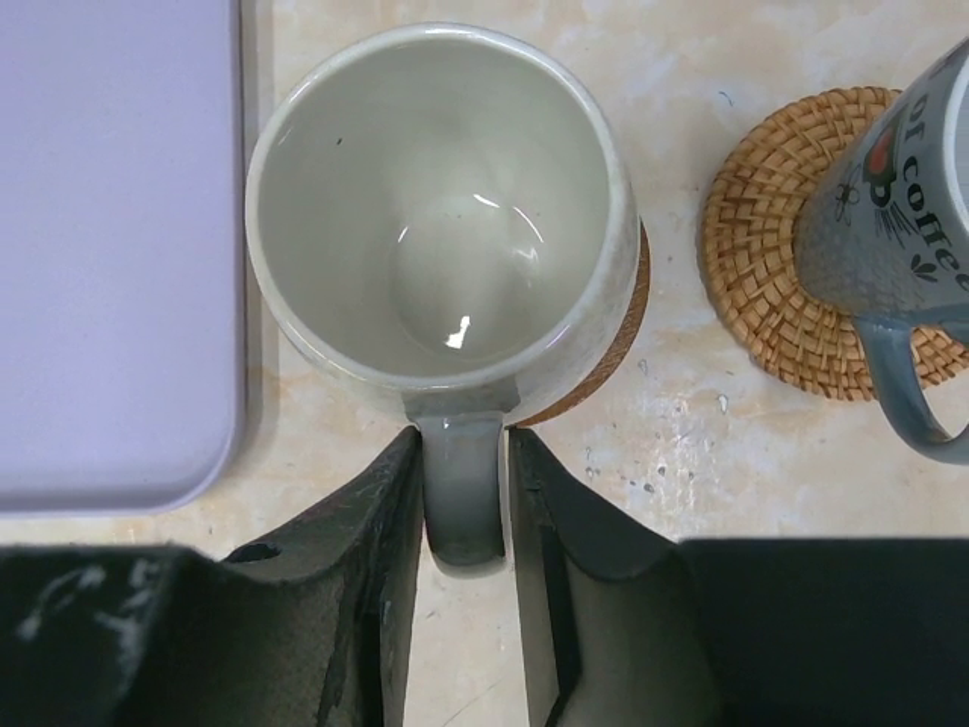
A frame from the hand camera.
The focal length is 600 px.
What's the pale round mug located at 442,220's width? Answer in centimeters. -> 7.4 cm
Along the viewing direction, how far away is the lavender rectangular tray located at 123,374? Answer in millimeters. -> 219 mm
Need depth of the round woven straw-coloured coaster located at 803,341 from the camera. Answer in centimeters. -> 19.9 cm
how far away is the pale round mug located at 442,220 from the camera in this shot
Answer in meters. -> 0.170 m
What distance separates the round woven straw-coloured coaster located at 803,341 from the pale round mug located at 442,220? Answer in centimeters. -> 12.7 cm
